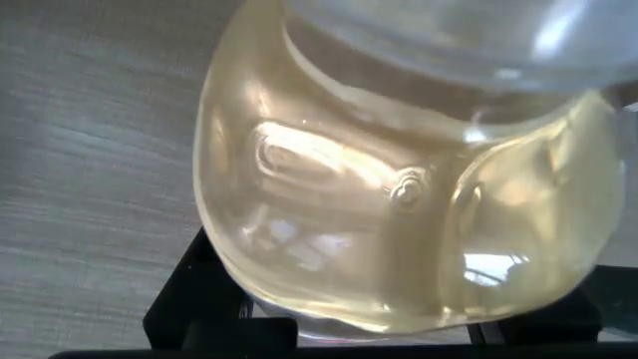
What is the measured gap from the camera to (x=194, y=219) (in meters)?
0.205

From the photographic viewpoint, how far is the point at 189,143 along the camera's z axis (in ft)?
0.700
